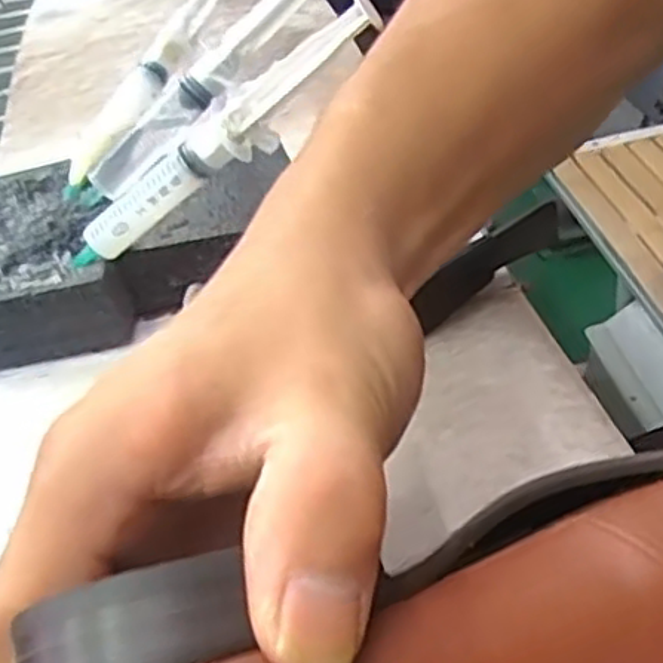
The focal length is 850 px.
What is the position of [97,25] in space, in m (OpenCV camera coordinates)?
(-0.190, -0.251, 0.735)

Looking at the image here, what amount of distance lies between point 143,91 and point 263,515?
34.4 centimetres

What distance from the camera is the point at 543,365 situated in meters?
0.324

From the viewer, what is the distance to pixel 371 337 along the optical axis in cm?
19.7

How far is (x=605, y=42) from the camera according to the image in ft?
0.964

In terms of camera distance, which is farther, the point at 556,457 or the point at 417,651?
the point at 556,457

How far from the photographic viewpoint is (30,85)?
67.0 cm

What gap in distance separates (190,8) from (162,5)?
33.4cm

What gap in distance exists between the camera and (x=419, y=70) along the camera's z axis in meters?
0.257

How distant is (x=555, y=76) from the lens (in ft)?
0.928

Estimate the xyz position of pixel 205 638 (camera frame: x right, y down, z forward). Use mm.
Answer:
(-23, 56, 156)

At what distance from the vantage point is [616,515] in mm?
180

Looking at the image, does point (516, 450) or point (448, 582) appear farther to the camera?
point (516, 450)

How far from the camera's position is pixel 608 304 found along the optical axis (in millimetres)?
1157

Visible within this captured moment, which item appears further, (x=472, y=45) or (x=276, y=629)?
(x=472, y=45)

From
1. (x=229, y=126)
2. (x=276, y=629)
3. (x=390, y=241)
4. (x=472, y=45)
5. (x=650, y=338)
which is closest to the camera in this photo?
(x=276, y=629)

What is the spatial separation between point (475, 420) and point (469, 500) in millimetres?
35

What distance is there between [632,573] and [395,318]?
80mm

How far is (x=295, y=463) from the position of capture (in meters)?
0.162

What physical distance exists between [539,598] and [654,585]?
0.024 meters

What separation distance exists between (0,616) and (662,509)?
14.5 cm

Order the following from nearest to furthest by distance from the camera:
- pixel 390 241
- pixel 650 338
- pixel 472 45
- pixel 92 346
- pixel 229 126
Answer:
pixel 390 241
pixel 472 45
pixel 229 126
pixel 92 346
pixel 650 338

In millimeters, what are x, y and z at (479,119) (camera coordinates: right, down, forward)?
(46, -66, 263)
